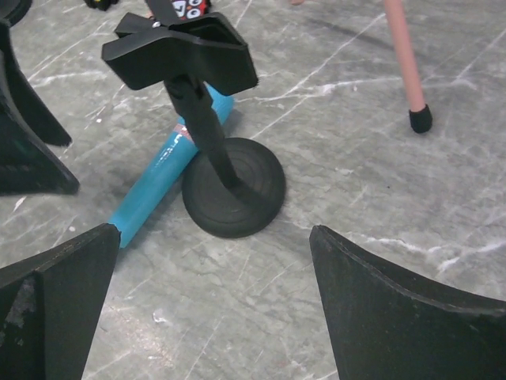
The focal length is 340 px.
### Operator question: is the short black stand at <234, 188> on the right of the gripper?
yes

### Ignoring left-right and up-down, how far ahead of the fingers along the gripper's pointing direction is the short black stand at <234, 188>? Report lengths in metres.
0.144 meters

